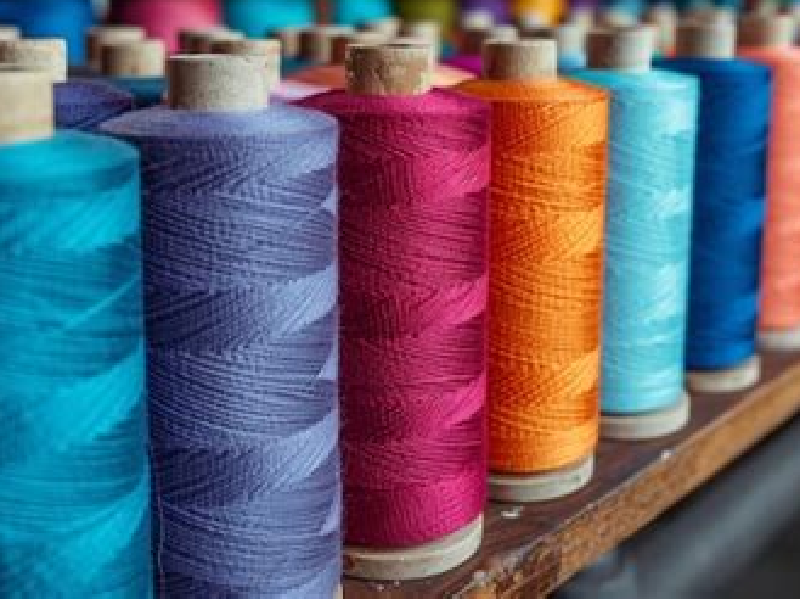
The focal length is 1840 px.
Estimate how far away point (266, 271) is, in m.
0.487
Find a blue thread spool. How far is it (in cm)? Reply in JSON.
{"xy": [645, 237], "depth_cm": 63.0}
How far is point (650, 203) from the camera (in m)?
0.627
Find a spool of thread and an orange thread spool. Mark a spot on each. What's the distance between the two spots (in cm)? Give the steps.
Spool of thread: pixel (412, 312), depth ≈ 53.0 cm
Orange thread spool: pixel (545, 259), depth ≈ 57.8 cm
Difference in the image plane ≈ 4.5 cm
Depth difference = 57.8 − 53.0 = 4.8 cm
Distance = √(difference in the image plane² + depth difference²) = √(4.5² + 4.8²) = 6.6 cm
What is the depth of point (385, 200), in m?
0.523
